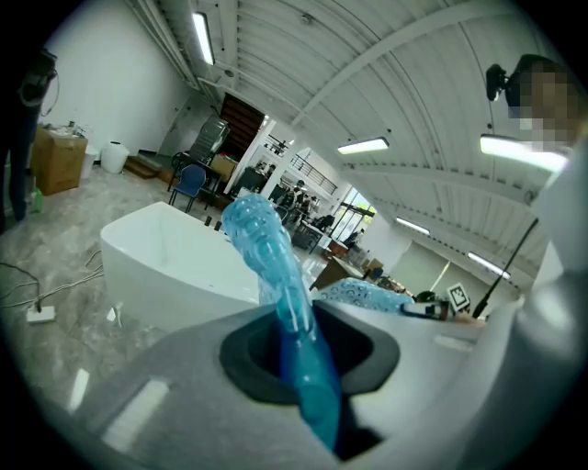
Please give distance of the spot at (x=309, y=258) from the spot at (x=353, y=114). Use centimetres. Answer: I'd say 345.8 cm.
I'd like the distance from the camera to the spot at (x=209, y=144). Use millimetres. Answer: 2708 mm.
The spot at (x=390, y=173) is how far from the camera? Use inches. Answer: It's roughly 94.2 in from the lens.
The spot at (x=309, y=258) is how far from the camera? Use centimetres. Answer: Its depth is about 391.3 cm.
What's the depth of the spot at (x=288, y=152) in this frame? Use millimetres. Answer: Estimated at 3264 mm.
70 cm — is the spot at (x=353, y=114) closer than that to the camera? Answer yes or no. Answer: No
